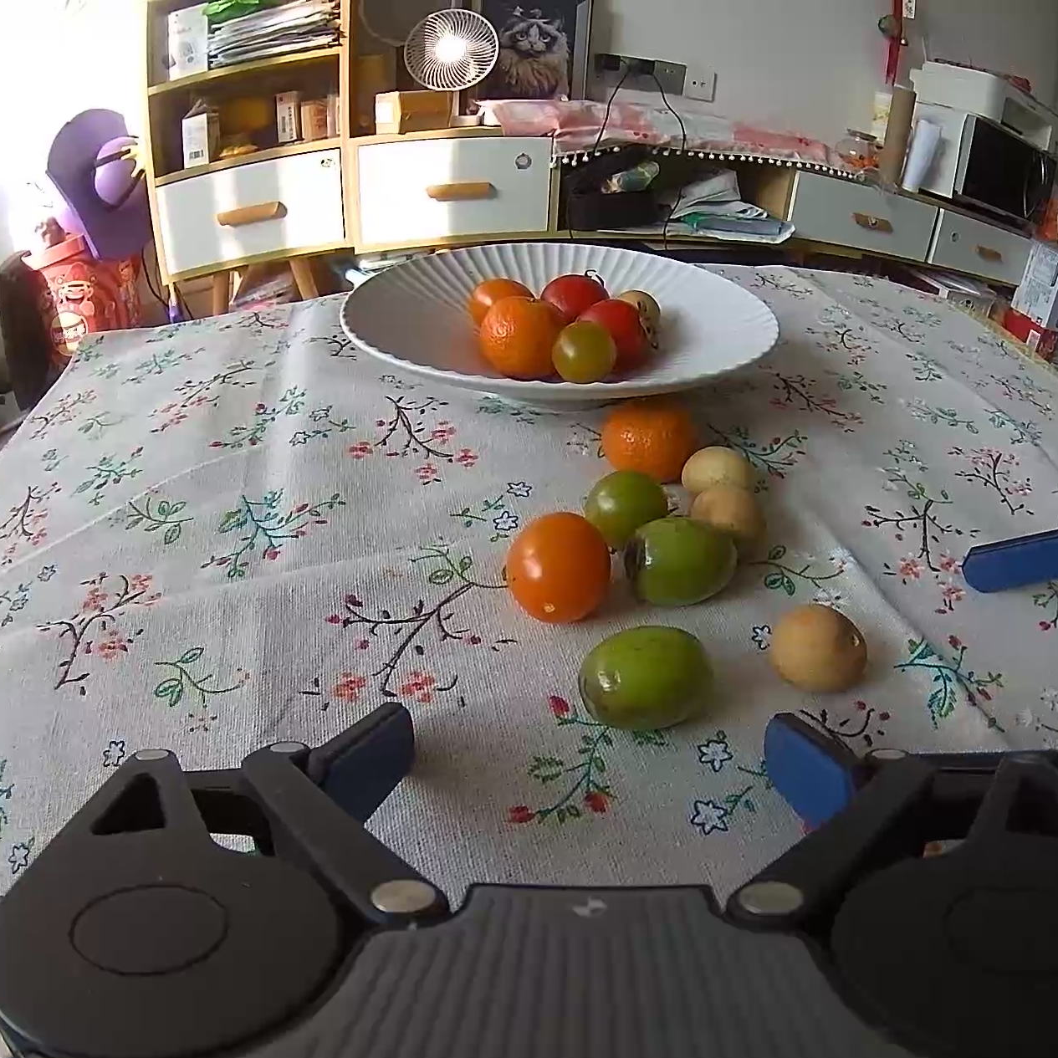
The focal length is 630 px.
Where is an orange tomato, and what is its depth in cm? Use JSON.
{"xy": [559, 567], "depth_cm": 17.5}
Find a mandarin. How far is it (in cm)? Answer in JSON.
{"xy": [650, 440], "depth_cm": 22.9}
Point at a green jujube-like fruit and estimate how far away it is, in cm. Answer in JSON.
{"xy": [681, 561], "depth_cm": 18.4}
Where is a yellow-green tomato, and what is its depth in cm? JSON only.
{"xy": [585, 352], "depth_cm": 25.5}
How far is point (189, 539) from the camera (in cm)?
20.0
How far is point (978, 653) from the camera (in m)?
0.184
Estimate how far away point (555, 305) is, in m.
0.275
